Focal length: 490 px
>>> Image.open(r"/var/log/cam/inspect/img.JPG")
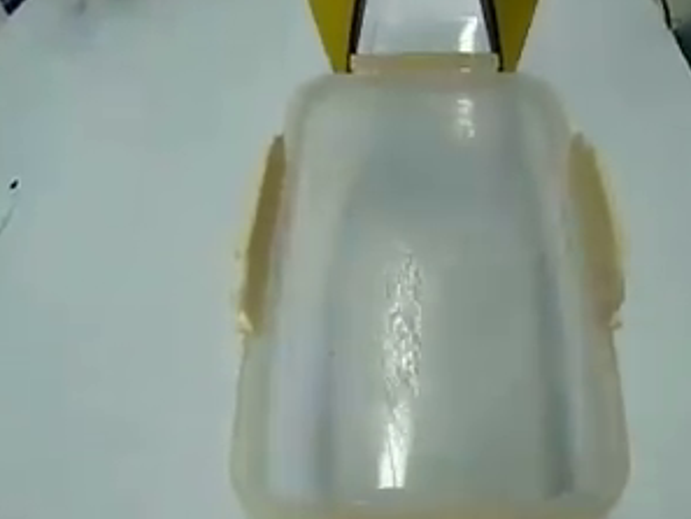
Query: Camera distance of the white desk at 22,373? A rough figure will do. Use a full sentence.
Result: The white desk at 22,373 sits 27 centimetres from the camera.
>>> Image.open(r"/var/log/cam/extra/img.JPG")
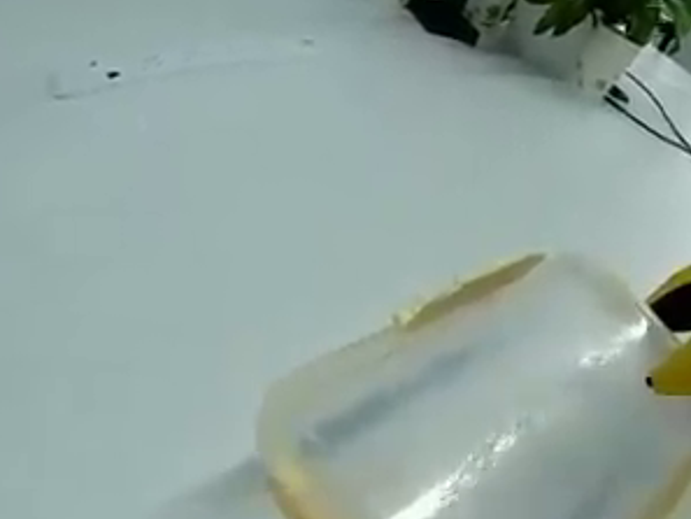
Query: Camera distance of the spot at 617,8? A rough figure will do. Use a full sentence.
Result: The spot at 617,8 is at a depth of 53 centimetres.
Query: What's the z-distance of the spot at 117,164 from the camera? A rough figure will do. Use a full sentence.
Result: Judging by eye, the spot at 117,164 is 29 centimetres from the camera.
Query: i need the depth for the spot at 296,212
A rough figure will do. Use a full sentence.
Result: In this image, the depth of the spot at 296,212 is roughly 29 centimetres.
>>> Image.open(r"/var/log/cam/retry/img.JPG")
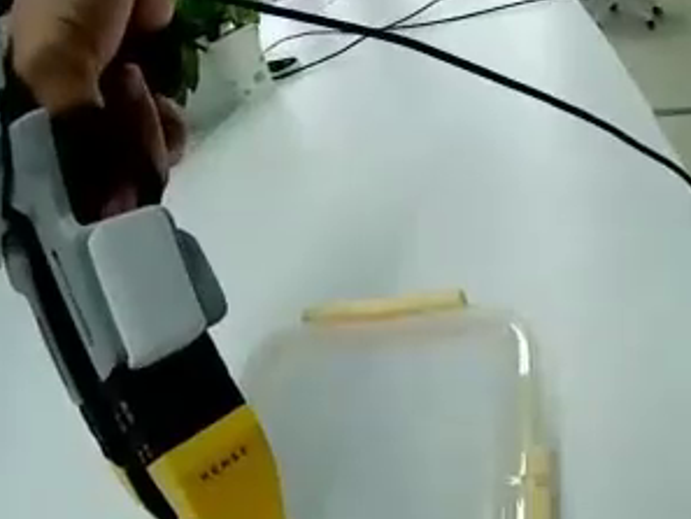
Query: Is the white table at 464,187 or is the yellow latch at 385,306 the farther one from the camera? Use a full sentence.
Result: Ranking the white table at 464,187 and the yellow latch at 385,306 by depth, the farther comes out as the white table.
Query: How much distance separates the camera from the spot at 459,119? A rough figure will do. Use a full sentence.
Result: The z-distance from the camera to the spot at 459,119 is 42 centimetres.
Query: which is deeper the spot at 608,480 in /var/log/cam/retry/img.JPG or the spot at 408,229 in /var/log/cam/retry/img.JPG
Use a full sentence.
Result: As for the spot at 608,480 in /var/log/cam/retry/img.JPG and the spot at 408,229 in /var/log/cam/retry/img.JPG, the farther away is the spot at 408,229 in /var/log/cam/retry/img.JPG.
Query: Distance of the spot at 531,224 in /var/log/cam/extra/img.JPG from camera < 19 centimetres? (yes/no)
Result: No.
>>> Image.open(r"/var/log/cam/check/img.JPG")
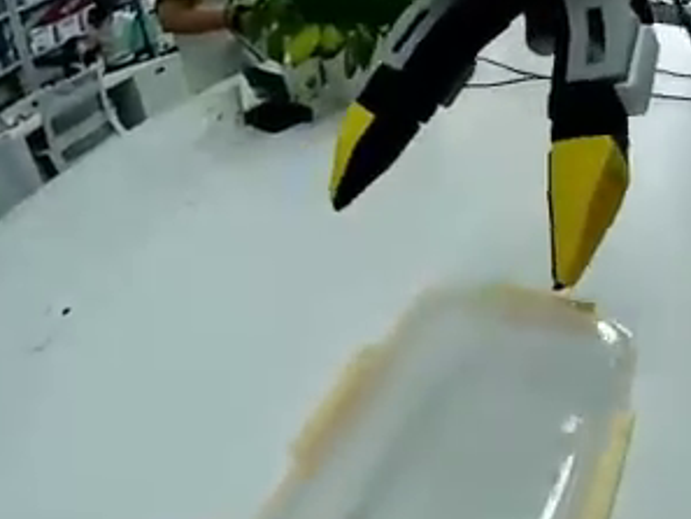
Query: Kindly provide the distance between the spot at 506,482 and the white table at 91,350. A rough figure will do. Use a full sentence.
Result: The distance of the spot at 506,482 from the white table at 91,350 is about 35 centimetres.
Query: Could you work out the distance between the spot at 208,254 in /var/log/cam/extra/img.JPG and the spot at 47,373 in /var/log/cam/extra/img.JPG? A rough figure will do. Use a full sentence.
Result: The real-world distance between the spot at 208,254 in /var/log/cam/extra/img.JPG and the spot at 47,373 in /var/log/cam/extra/img.JPG is approximately 10 centimetres.
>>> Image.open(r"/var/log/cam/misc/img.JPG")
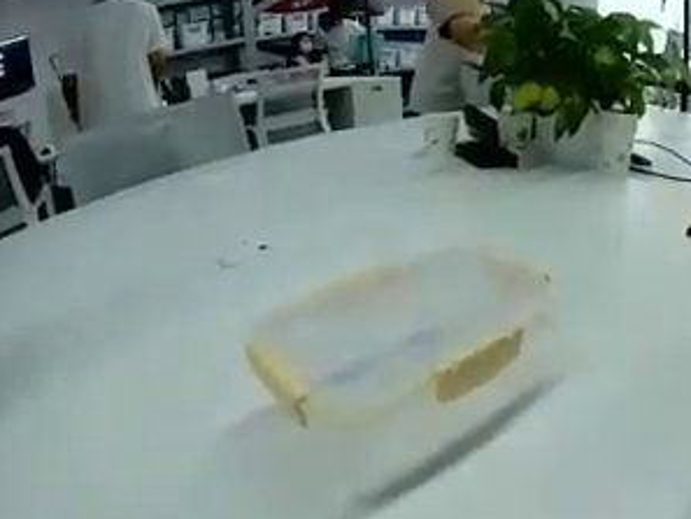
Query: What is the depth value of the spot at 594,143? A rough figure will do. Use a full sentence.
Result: The spot at 594,143 lies at roughly 75 centimetres from the camera.
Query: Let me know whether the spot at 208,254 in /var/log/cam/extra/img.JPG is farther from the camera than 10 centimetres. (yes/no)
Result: Yes.
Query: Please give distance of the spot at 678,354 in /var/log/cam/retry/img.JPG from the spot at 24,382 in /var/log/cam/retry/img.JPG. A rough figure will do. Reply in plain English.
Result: Straight-line distance, the spot at 678,354 in /var/log/cam/retry/img.JPG to the spot at 24,382 in /var/log/cam/retry/img.JPG: 54 centimetres.
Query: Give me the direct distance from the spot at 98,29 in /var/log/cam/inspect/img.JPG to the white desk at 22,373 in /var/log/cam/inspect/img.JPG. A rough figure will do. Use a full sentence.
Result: The white desk at 22,373 in /var/log/cam/inspect/img.JPG lies at a distance from the spot at 98,29 in /var/log/cam/inspect/img.JPG of about 49 centimetres.
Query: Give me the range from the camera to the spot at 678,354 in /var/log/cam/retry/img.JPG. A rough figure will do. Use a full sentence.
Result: The spot at 678,354 in /var/log/cam/retry/img.JPG appears at a camera distance of 18 centimetres.
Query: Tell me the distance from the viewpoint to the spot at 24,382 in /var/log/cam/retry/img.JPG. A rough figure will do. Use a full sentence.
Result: From the lens, the spot at 24,382 in /var/log/cam/retry/img.JPG is about 41 centimetres away.
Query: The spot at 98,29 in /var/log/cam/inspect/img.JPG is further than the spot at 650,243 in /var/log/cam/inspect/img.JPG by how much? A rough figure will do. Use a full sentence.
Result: The depth gap between the spot at 650,243 in /var/log/cam/inspect/img.JPG and the farther spot at 98,29 in /var/log/cam/inspect/img.JPG is 33 centimetres.
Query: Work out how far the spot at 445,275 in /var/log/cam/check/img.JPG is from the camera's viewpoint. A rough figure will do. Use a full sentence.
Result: Seen from the camera, the spot at 445,275 in /var/log/cam/check/img.JPG lies at a depth of 36 centimetres.
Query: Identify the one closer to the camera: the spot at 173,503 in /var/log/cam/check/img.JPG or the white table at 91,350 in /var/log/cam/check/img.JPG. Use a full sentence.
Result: Of the spot at 173,503 in /var/log/cam/check/img.JPG and the white table at 91,350 in /var/log/cam/check/img.JPG, nearest the camera position is the spot at 173,503 in /var/log/cam/check/img.JPG.
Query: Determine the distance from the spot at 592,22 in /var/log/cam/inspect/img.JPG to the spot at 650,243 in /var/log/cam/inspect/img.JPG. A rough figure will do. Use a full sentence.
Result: Taking depth into account, the spot at 592,22 in /var/log/cam/inspect/img.JPG and the spot at 650,243 in /var/log/cam/inspect/img.JPG are 24 centimetres apart.
